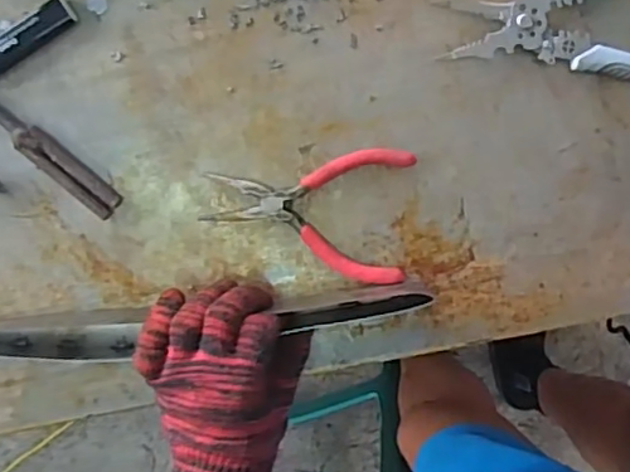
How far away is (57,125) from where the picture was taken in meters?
0.526

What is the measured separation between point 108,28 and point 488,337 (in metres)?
0.360

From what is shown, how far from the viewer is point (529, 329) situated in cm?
53.0

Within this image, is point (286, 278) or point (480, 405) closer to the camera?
point (286, 278)

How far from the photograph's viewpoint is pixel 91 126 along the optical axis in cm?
52.5

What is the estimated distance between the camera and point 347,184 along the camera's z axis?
20.59 inches

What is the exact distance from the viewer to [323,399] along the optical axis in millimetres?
1335

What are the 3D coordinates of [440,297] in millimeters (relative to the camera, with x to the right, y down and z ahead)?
(93, 44, 530)

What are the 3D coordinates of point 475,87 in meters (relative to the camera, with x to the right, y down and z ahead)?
(0.118, -0.109, 0.507)

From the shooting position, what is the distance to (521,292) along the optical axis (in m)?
0.527

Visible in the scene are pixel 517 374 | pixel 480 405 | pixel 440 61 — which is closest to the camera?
pixel 440 61

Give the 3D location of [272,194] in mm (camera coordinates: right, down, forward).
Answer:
(-29, -31, 519)

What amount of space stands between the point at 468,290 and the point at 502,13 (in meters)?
0.203

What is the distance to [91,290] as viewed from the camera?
54.0cm

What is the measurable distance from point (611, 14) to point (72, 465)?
1216mm

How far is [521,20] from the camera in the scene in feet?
1.618

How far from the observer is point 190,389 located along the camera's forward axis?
1.567ft

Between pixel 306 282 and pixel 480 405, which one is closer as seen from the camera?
pixel 306 282

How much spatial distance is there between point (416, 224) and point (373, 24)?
0.493 ft

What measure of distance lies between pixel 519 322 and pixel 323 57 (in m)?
0.243

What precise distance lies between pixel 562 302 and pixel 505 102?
15.3 cm

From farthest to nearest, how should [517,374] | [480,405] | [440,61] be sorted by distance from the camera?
[517,374] > [480,405] > [440,61]
